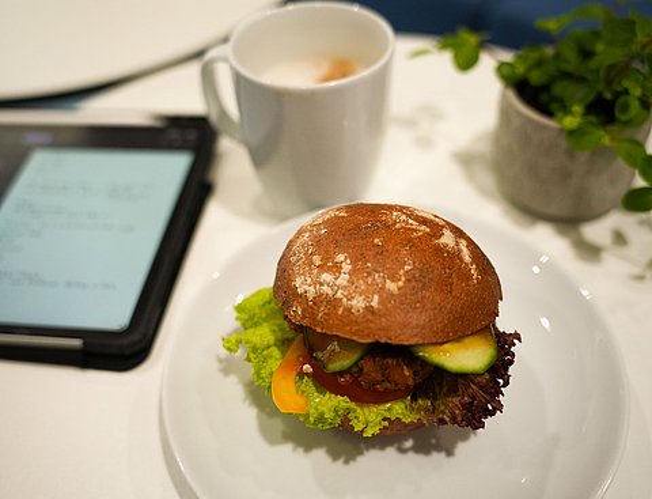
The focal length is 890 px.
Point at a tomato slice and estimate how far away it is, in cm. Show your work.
Pixel: (352, 386)
Edge pixels: (311, 374), (406, 396)
Apparent size = sqrt((406 - 311)^2 + (396 - 374)^2) = 98 px
Actual size: about 4.6 cm
Depth = focal length * actual size / apparent size = 890 * 4.6 / 98 = 41.8 cm
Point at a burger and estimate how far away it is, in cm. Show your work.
Pixel: (378, 324)
Edge pixels: (237, 310), (519, 337)
Apparent size = sqrt((519 - 237)^2 + (337 - 310)^2) = 283 px
Actual size: about 13.2 cm
Depth = focal length * actual size / apparent size = 890 * 13.2 / 283 = 41.5 cm
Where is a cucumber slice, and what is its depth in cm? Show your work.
Pixel: (462, 352)
Edge pixels: (416, 355), (497, 350)
Apparent size = sqrt((497 - 416)^2 + (355 - 350)^2) = 81 px
Actual size: about 3.7 cm
Depth = focal length * actual size / apparent size = 890 * 3.7 / 81 = 40.7 cm
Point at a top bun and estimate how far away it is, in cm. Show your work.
Pixel: (386, 275)
Edge pixels: (277, 267), (500, 288)
Apparent size = sqrt((500 - 277)^2 + (288 - 267)^2) = 224 px
Actual size: about 10.4 cm
Depth = focal length * actual size / apparent size = 890 * 10.4 / 224 = 41.3 cm
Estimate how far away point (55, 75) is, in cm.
67.2
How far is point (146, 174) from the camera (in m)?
0.578
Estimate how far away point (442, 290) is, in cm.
40.8
